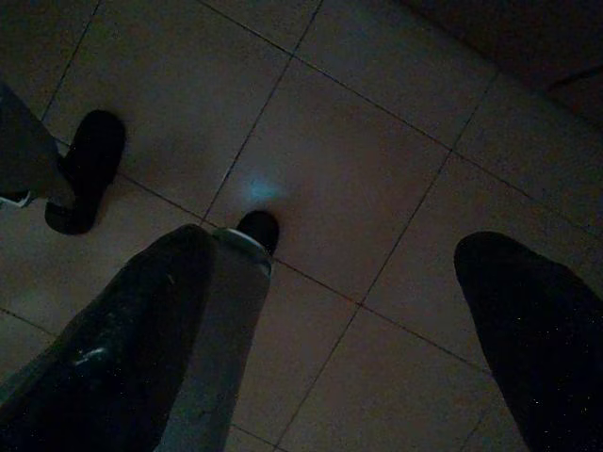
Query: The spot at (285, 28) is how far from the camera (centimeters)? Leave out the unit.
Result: 58.7
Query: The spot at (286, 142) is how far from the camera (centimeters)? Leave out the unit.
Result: 60.5
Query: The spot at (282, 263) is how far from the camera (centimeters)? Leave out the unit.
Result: 62.9
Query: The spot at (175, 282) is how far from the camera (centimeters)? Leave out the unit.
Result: 7.3
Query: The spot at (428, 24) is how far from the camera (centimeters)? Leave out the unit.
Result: 58.7
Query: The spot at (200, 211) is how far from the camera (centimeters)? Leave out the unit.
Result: 60.7
